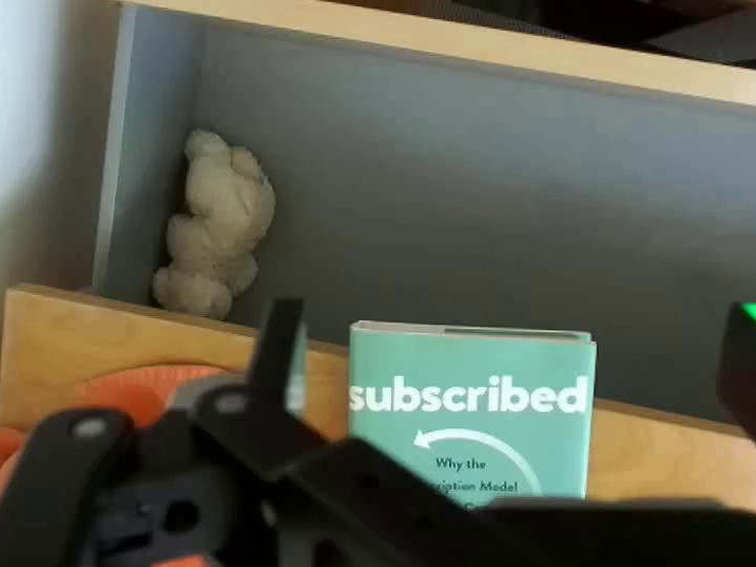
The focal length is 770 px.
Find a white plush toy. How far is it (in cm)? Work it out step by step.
Pixel: (214, 236)
Opposite edges: (173, 216), (261, 238)
Size in the image = √((261 − 173)² + (238 − 216)²) = 91 px
Real size ≈ 8.6 cm
Distance = focal length × real size ÷ size in the image = 770 × 8.6 ÷ 91 = 72.8 cm
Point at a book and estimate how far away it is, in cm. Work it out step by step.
Pixel: (467, 394)
Opposite edges: (350, 410), (589, 422)
Size in the image = √((589 − 350)² + (422 − 410)²) = 239 px
Real size ≈ 15.7 cm
Distance = focal length × real size ÷ size in the image = 770 × 15.7 ÷ 239 = 50.6 cm
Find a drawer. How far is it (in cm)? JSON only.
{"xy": [532, 181], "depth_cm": 73.7}
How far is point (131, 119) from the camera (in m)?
0.640
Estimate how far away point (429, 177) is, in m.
0.750
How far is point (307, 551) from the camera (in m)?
0.096
